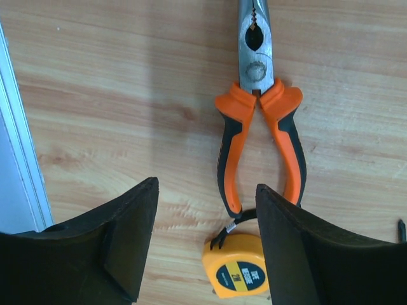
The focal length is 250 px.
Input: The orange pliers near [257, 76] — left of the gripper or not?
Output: no
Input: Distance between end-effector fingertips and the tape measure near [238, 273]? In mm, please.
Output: 100 millimetres
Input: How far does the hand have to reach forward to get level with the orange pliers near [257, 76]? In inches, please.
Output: 1.2 inches
